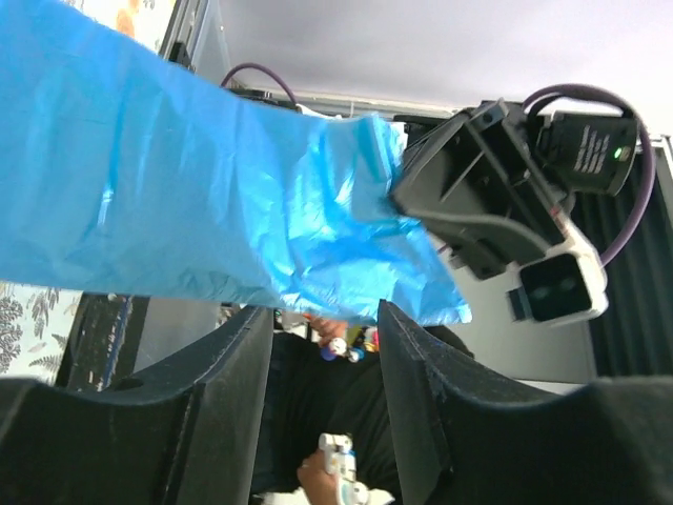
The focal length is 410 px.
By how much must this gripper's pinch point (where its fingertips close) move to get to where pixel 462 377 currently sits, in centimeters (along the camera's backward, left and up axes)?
(7.2, -2.6, -0.5)

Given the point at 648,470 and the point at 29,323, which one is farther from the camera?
the point at 29,323

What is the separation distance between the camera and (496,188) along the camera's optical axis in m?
0.24

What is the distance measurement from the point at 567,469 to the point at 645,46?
0.96 m

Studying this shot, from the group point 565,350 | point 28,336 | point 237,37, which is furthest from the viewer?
point 565,350

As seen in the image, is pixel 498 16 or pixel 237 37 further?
pixel 237 37

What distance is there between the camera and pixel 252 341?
0.12m

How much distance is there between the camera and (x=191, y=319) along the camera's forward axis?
0.68 meters

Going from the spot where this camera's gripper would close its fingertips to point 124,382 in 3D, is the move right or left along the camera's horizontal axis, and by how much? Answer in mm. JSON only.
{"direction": "left", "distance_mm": 34}

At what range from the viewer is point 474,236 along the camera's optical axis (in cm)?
24.0

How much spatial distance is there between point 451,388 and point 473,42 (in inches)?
31.84

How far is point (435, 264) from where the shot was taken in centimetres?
19.9

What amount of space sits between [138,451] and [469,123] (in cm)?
23.3

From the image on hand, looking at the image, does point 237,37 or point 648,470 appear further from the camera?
point 237,37

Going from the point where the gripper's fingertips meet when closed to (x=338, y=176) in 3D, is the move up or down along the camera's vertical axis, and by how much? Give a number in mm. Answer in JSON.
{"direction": "up", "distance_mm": 55}

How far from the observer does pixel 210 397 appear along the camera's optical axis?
0.254 feet

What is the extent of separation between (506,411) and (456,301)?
0.15m

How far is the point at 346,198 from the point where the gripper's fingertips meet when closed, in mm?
61

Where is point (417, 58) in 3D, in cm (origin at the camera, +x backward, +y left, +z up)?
(-76.6, -16.8, 37.0)

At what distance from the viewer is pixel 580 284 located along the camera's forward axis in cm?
27.0

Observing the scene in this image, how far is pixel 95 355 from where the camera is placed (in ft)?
1.26

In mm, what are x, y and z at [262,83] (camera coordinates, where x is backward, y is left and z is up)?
(-822, 132, 345)

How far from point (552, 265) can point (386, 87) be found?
0.66 meters

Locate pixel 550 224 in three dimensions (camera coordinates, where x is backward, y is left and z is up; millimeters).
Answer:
(-250, -136, 19)

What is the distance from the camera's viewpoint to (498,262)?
0.26 m

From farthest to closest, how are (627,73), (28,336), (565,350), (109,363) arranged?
(565,350)
(627,73)
(109,363)
(28,336)

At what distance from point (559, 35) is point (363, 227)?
0.75 metres
